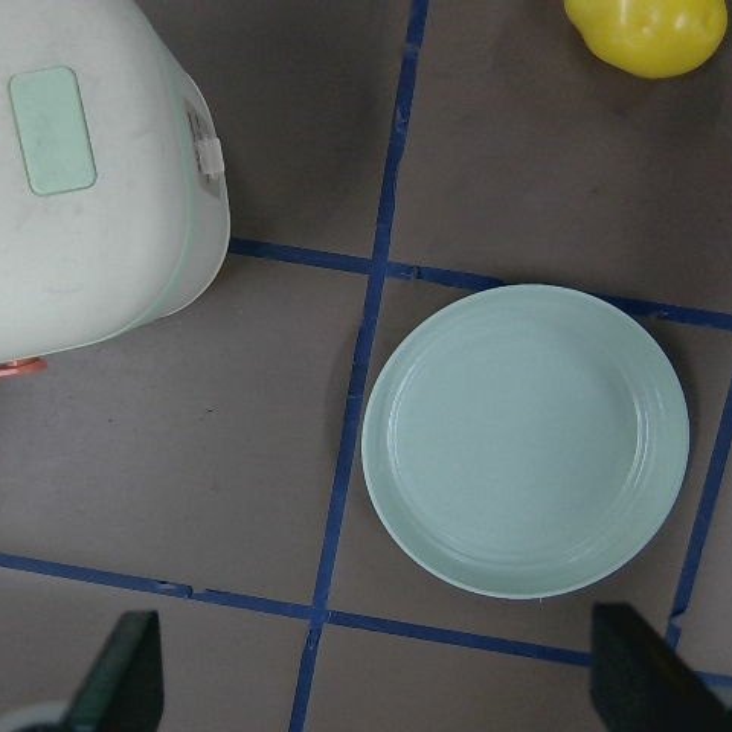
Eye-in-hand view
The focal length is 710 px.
How far forward until the jaws are level with the pale green button, in mm?
Answer:
about 119 millimetres
The pale green button sideways from the fingers: how far, in mm?
Answer:
113 millimetres left
